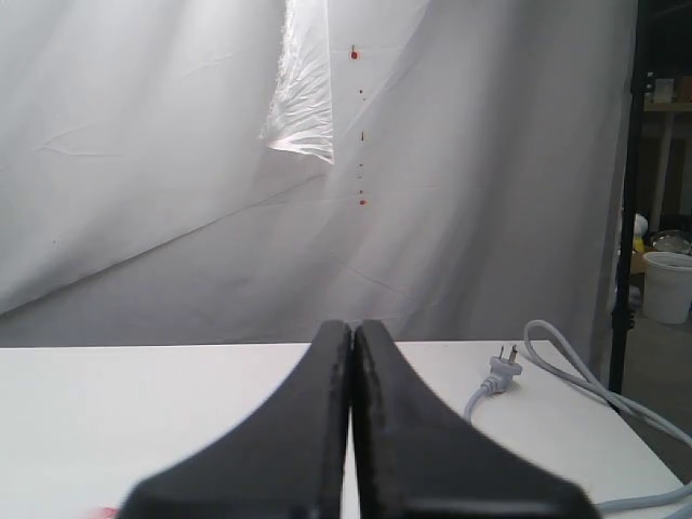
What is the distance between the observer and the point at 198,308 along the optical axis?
38.85 inches

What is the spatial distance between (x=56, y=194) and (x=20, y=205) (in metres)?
0.06

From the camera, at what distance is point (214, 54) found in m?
0.89

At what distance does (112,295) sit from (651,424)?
83.9cm

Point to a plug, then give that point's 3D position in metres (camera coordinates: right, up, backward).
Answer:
(501,370), at (0.180, -0.155, -0.619)

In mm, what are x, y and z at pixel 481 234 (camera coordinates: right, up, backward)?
(269, 4, -1051)

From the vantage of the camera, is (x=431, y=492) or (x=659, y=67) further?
(x=659, y=67)

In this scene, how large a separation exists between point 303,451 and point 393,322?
1009 millimetres

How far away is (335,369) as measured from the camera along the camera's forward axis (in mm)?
92

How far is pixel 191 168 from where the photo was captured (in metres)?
0.92

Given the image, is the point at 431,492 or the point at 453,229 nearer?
the point at 431,492

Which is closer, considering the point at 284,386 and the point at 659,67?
the point at 284,386

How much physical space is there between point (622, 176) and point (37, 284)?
1114 mm

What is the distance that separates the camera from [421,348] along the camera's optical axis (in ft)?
2.33

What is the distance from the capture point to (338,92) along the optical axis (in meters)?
0.94

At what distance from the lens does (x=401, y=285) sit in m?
1.04

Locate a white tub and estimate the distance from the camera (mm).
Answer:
(668, 285), 2441 mm

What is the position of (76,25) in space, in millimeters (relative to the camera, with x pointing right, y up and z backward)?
(-422, 331, -846)

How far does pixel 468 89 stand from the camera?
3.229 ft
